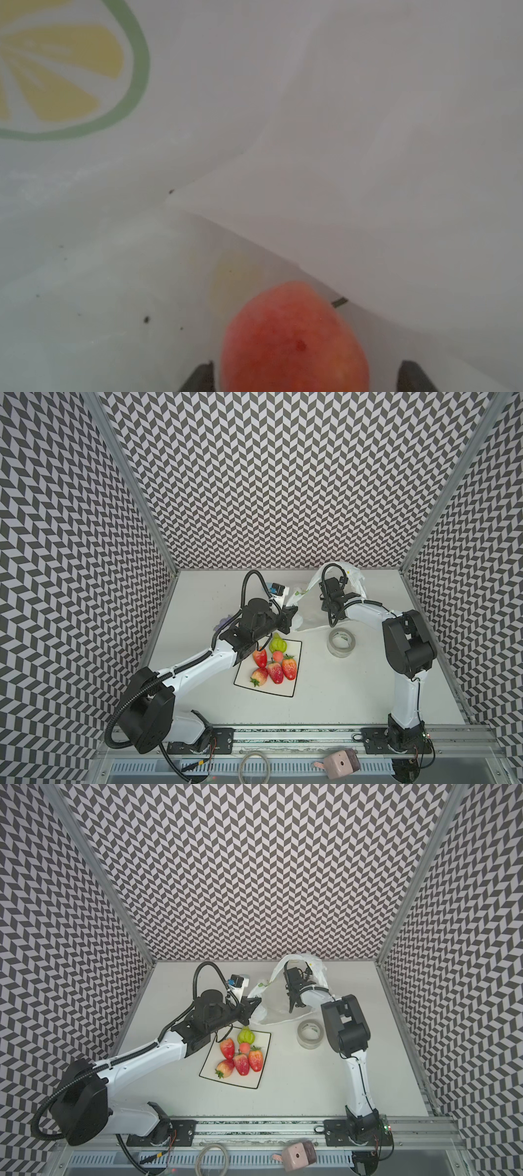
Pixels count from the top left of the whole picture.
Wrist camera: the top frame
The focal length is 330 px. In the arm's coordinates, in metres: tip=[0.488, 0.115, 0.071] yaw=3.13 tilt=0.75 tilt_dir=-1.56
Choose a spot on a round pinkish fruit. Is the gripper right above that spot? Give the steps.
Round pinkish fruit: at (294, 373)
Where the gripper would land: (280, 368)
Error right in the image ≈ 0.004 m
Error up in the image ≈ -0.002 m
Image right, in the arm's axes = (cos(yaw), sin(yaw)) = (cos(3.13), sin(3.13)) = (-1.000, 0.012)
Image up, in the arm's axes = (-sin(yaw), cos(yaw)) = (-0.012, -1.000)
Move = error right × image right + error up × image up = 0.004 × (-1.000, 0.012) + (-0.002) × (-0.012, -1.000) = (-0.004, 0.002) m
Target = tip + move = (0.488, 0.115) + (-0.004, 0.002) = (0.484, 0.117) m
Length of the move = √((-0.004)² + 0.002²) = 0.004 m
Lined up (within 0.02 m)? 0.004 < 0.02, so yes
